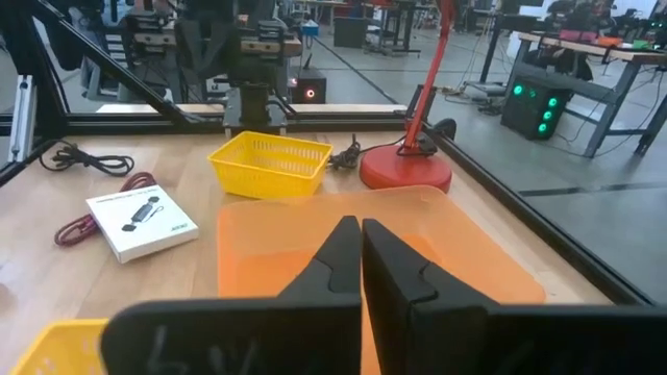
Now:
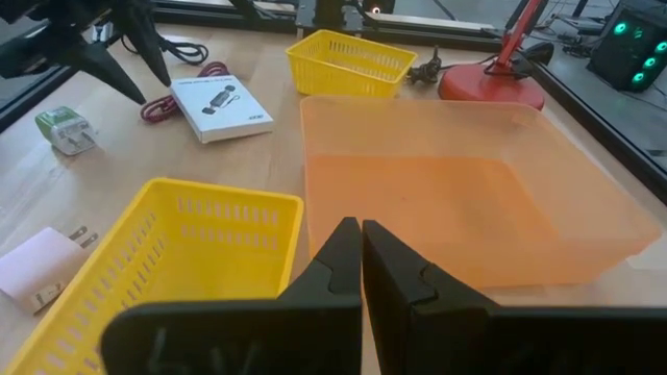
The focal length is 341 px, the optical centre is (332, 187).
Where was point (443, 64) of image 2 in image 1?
[362, 147]
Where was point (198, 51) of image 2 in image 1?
[123, 163]
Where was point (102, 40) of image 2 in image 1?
[19, 160]
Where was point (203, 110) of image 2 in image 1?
[123, 228]
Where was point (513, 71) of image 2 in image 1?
[421, 150]
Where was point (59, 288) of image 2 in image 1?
out of view
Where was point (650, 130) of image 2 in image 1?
[563, 171]
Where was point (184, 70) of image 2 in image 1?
[109, 182]
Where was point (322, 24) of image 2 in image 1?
[248, 123]
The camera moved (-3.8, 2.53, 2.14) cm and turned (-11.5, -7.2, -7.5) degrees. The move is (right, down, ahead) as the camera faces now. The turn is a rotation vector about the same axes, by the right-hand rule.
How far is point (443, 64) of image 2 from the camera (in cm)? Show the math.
Match in image 1: (362, 147)
Lens distortion: small
With the camera's turn undone = (362, 147) rotated by (11.5, 7.2, 7.5) degrees = (418, 81)
Shift in x = 418 - 443 = -25 px
Pixels from centre = 418 - 332 = 86 px
Depth = (focal length · move right - pixels from centre · move ahead) / shift = (341 · (-3.8) - 86 · 2.14) / (-25) = (-1295.8 - 184.04) / (-25) = -1479.84 / (-25) = 59.2 cm
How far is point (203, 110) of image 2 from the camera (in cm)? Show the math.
Match in image 1: (123, 228)
Lens distortion: small
With the camera's turn undone = (123, 228) rotated by (11.5, 7.2, 7.5) degrees = (178, 136)
Shift in y = 136 - 110 = 26 px
Pixels from centre = 136 - 187 = -51 px
Depth = (focal length · move down - pixels from centre · move ahead) / shift = (341 · 2.53 - (-51) · 2.14) / 26 = (862.73 - (-109.14)) / 26 = 971.87 / 26 = 37.4 cm
